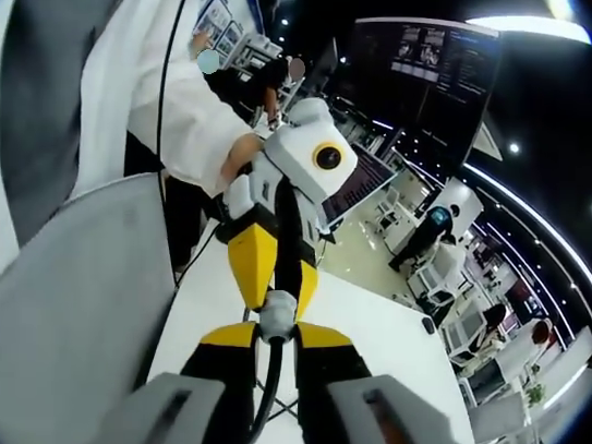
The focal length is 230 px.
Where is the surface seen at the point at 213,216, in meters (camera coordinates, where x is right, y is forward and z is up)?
(-0.249, 0.660, 0.017)

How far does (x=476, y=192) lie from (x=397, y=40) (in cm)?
634.7

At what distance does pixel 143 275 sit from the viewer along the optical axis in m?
0.273

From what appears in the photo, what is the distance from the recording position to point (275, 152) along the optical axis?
0.196m

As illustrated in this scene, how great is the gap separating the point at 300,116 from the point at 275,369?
19.7cm

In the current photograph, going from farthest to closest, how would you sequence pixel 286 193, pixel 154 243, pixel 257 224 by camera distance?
pixel 154 243 → pixel 286 193 → pixel 257 224

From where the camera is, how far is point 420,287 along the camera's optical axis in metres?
2.765

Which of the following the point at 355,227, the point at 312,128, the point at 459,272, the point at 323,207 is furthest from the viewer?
the point at 355,227

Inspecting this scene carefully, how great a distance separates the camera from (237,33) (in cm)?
263.4

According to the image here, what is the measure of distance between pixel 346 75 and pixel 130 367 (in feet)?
3.388

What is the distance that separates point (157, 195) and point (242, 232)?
0.214 meters

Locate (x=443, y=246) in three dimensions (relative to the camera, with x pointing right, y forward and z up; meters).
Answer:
(1.797, 2.369, -0.288)

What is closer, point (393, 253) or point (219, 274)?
point (219, 274)

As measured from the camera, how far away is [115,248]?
205 mm

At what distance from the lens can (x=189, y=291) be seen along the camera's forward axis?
40.1cm

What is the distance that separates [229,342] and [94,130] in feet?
0.700

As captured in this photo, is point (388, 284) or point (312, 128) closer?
point (312, 128)

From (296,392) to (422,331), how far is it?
77.3 centimetres

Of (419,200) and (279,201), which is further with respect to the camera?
(419,200)

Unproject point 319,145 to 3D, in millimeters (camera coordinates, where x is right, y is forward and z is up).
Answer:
(21, 192, 66)

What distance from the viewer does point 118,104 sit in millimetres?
157

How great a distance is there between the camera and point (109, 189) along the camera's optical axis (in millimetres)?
182

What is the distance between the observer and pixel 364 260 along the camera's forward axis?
307.1 centimetres
